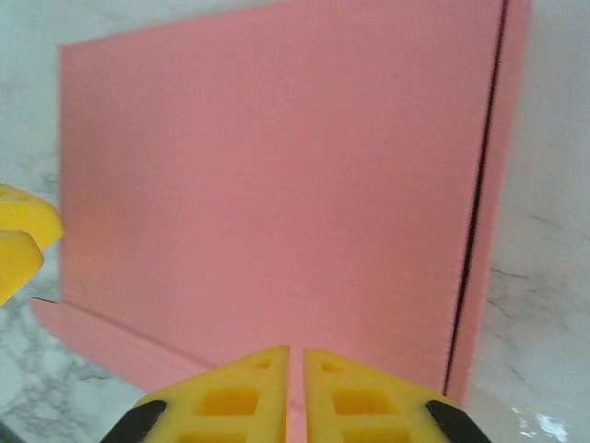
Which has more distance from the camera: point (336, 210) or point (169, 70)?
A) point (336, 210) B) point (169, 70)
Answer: B)
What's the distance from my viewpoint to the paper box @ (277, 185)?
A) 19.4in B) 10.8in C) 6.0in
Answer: C)
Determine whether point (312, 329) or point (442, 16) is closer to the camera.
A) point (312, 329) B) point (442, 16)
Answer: B)
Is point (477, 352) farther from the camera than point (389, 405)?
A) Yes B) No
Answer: A)
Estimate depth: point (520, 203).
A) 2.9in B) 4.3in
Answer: B)
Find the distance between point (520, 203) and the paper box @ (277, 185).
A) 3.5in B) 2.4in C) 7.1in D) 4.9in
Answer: A)
